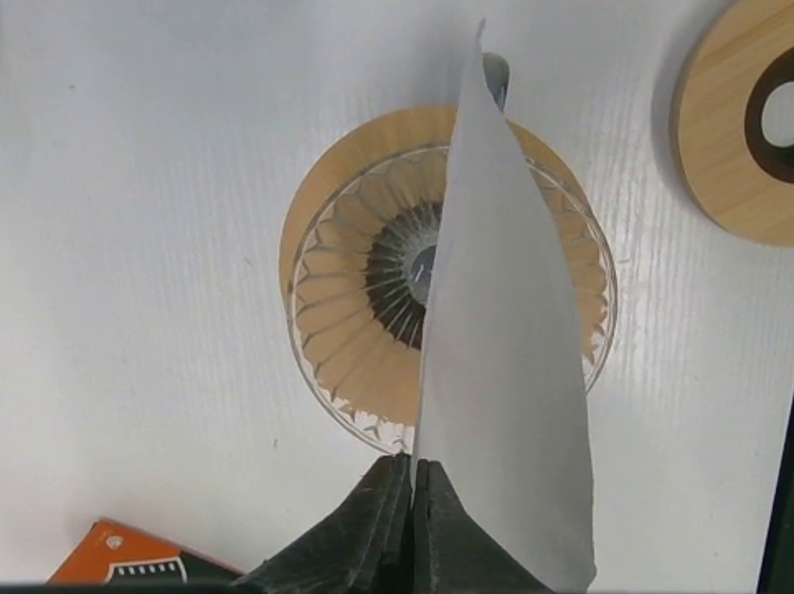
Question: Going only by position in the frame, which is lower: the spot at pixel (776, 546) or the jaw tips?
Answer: the spot at pixel (776, 546)

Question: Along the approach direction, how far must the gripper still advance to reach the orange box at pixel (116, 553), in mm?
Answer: 85 mm

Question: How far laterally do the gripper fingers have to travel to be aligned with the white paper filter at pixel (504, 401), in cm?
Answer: right 1.9 cm

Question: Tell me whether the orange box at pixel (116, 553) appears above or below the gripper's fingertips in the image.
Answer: below

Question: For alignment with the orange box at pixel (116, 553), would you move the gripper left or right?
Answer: left

